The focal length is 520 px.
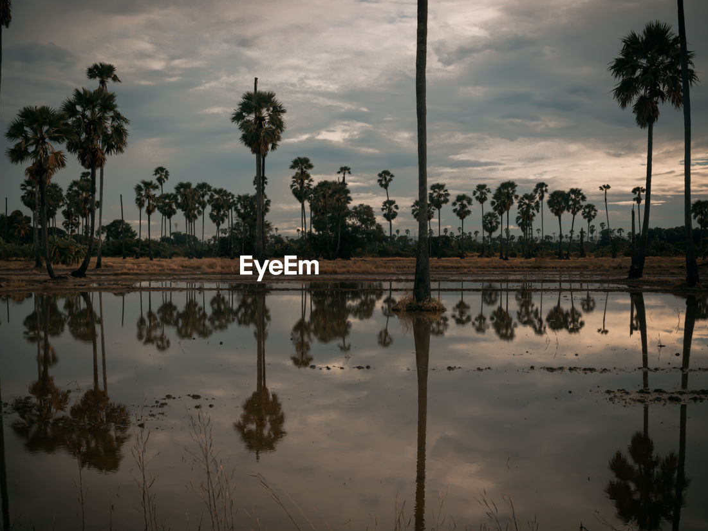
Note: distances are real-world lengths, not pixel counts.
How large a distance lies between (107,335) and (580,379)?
12337mm

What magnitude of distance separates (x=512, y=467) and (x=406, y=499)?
1.46 meters

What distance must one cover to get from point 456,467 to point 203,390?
4.90 meters

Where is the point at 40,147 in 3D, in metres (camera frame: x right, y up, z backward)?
(-21.72, 8.15, -35.69)

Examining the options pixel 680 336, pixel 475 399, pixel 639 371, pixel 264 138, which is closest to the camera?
pixel 475 399

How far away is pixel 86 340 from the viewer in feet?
46.0

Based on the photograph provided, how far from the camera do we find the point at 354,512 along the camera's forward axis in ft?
15.6

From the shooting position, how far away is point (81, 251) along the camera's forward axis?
6280 cm

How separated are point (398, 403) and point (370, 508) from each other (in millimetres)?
3325

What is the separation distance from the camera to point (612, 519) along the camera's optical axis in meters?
4.63

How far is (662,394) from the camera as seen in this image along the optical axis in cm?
856

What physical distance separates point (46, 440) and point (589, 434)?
6889mm

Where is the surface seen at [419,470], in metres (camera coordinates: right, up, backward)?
(0.70, -2.20, -5.60)

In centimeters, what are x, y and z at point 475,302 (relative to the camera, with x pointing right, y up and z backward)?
(564, -170, -2423)

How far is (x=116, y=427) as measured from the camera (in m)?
6.93

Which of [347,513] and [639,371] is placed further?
[639,371]

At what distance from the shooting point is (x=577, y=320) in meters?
17.8

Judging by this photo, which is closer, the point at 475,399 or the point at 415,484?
the point at 415,484

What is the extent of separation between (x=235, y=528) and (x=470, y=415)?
160 inches

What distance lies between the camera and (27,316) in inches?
742

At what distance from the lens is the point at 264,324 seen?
17151 mm

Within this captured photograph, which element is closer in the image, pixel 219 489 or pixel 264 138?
pixel 219 489

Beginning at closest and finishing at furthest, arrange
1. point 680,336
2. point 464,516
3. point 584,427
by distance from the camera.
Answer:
point 464,516 < point 584,427 < point 680,336
